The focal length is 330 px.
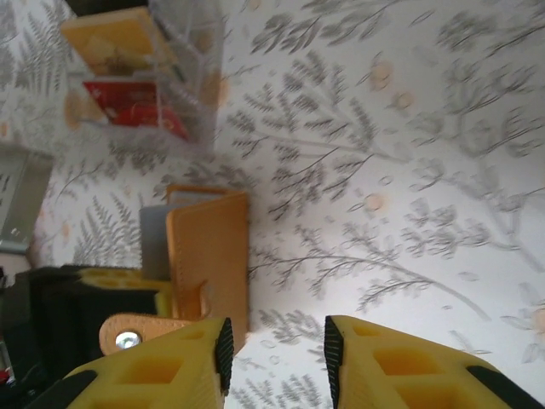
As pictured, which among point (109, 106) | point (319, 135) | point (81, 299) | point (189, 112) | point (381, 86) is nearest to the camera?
point (81, 299)

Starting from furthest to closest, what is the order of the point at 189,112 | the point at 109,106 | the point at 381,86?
the point at 109,106, the point at 189,112, the point at 381,86

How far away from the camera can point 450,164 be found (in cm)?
16.2

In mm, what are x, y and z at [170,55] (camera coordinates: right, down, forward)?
(-63, -90, 201)

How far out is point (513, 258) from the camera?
15.1 centimetres

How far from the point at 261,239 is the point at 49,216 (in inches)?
11.77

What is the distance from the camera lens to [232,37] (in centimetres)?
22.4

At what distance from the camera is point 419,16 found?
0.535 feet

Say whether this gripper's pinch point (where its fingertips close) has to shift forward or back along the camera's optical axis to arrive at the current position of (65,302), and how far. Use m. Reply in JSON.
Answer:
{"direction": "forward", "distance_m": 0.050}

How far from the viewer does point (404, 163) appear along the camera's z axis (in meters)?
0.173

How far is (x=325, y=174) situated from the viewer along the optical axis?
19.7cm

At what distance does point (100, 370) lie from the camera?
6.3 cm

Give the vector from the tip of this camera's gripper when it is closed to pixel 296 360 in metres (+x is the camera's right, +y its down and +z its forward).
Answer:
(0.013, 0.067, 0.125)

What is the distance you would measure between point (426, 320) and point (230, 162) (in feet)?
0.509

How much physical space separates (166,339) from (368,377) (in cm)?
4.5

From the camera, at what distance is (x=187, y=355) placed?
0.224 feet

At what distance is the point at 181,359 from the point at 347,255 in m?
0.139

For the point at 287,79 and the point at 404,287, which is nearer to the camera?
the point at 404,287

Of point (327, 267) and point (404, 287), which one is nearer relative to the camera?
point (404, 287)

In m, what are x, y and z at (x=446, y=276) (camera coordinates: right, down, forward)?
(0.086, 0.036, 0.166)

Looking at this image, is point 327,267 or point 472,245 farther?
point 327,267

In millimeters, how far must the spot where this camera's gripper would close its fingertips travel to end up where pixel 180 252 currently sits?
79

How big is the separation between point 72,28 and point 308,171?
0.185 m

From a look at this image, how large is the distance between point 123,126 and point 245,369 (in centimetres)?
20.7

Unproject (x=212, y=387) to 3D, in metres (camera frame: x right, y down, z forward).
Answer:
(-0.013, 0.037, 0.067)

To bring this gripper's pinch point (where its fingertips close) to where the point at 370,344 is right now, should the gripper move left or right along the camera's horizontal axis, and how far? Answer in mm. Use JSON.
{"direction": "right", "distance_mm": 19}

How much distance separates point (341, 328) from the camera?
0.080 meters
